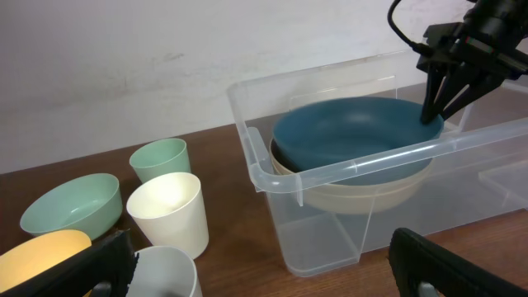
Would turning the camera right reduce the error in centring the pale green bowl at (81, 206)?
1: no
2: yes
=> 1
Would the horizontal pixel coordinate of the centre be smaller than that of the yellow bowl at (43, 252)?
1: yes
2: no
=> 2
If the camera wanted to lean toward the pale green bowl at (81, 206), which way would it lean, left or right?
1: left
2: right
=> 1
